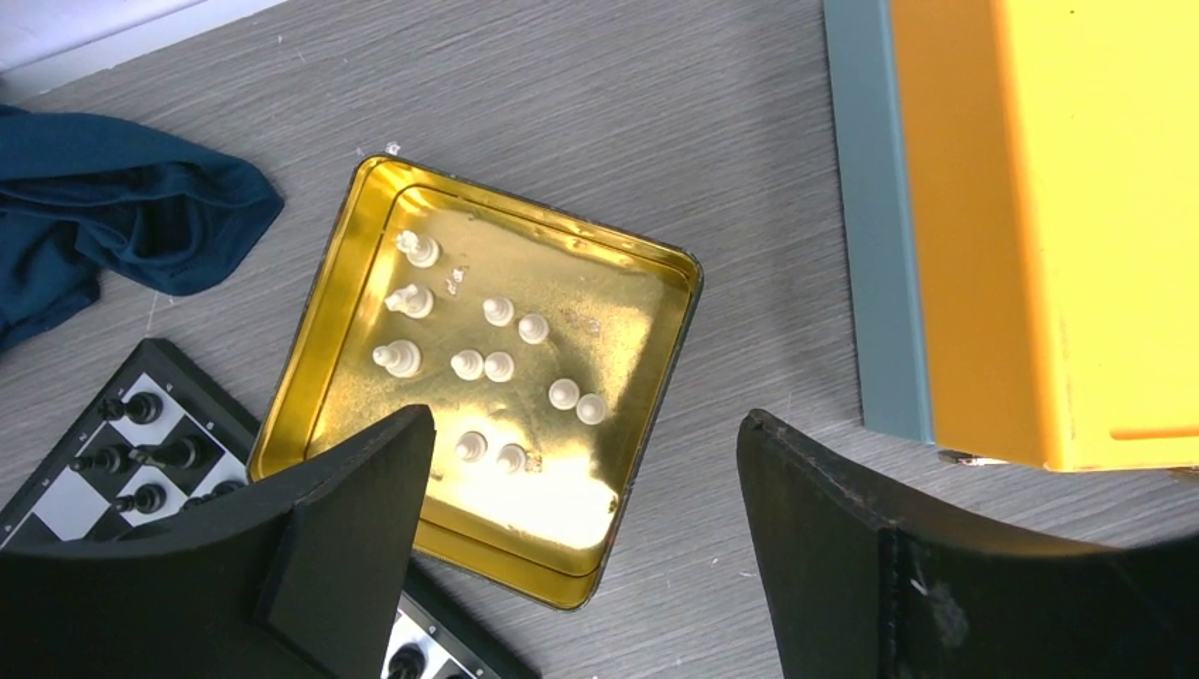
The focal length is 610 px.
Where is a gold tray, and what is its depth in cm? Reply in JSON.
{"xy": [522, 526], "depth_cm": 32.2}
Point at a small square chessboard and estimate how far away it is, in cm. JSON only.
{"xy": [151, 453], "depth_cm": 29.6}
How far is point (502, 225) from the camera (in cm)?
33.0
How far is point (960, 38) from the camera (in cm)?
19.6
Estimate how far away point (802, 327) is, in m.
0.318
